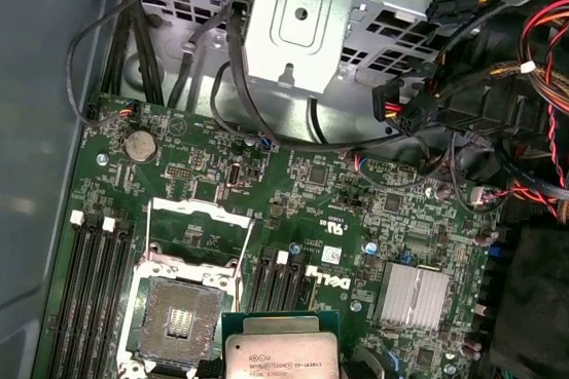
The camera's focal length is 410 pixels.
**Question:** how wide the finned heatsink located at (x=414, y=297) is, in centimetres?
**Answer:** 4.7 cm.

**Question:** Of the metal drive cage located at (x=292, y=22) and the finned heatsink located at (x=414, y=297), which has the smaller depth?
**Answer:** The metal drive cage.

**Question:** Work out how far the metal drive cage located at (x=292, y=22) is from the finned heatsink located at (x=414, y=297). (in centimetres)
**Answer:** 20.1 cm.

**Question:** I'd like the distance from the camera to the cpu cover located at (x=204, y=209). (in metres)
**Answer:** 0.281 m.

